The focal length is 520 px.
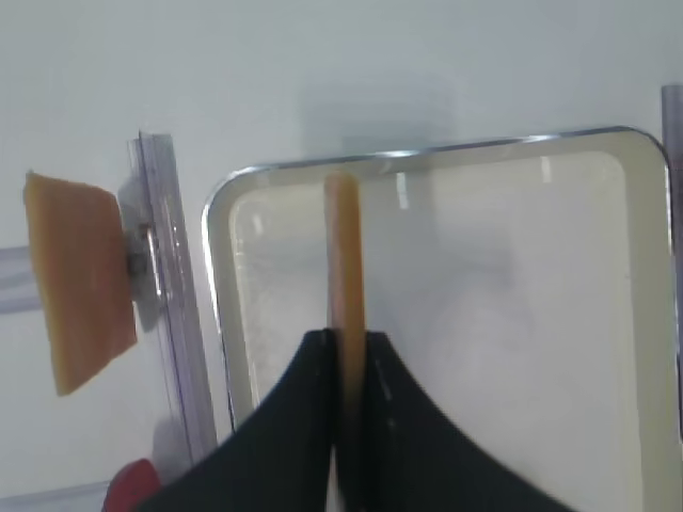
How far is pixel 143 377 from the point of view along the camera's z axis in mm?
293

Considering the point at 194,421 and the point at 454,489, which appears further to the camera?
the point at 194,421

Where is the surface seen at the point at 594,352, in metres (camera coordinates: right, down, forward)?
(0.150, 0.072, 0.313)

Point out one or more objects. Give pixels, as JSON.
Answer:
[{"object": "thin pale-orange cheese slice", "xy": [342, 257]}]

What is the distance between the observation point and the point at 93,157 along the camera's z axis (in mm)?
280

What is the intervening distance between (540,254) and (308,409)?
253 millimetres

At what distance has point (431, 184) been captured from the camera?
0.987 feet

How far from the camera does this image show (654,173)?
297 mm

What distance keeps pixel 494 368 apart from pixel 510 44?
18.6cm

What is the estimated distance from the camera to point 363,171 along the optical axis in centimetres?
29.2

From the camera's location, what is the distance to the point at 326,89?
0.286 m

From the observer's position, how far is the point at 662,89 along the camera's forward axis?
0.984 feet

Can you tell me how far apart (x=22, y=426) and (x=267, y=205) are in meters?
0.180

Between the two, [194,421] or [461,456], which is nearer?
[461,456]

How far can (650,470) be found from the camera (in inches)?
12.38

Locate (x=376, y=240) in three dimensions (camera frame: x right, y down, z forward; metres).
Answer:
(0.019, 0.005, 0.301)

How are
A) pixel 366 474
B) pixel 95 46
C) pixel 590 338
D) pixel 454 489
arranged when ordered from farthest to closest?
pixel 590 338, pixel 95 46, pixel 366 474, pixel 454 489

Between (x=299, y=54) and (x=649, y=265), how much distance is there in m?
0.232
